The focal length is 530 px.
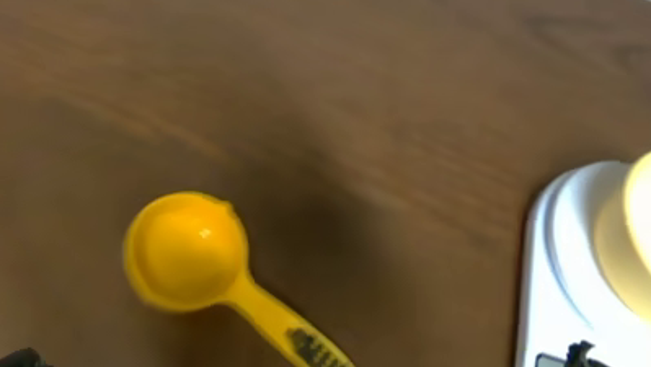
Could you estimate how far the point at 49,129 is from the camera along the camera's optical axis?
1.088 ft

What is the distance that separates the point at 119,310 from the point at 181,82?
165 mm

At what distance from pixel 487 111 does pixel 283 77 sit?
0.165 m

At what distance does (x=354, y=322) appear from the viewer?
1.045ft

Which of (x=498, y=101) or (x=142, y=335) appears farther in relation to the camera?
(x=498, y=101)

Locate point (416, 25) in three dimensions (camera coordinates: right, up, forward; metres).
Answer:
(0.077, 0.134, 0.458)

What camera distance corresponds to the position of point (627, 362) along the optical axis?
32.2cm

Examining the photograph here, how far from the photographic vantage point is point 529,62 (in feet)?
1.540

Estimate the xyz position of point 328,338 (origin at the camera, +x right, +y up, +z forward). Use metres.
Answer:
(0.002, -0.091, 0.309)

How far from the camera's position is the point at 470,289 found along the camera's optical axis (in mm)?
348

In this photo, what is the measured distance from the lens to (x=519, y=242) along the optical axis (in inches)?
14.78

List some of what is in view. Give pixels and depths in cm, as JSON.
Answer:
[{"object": "spoon", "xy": [186, 252], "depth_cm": 30.6}]

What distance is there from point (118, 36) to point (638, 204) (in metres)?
0.374

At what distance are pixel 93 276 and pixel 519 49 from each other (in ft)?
1.282

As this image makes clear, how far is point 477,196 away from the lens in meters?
0.386

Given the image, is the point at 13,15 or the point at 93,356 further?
the point at 13,15

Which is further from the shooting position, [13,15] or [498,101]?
[498,101]

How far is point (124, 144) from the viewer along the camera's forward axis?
1.112ft
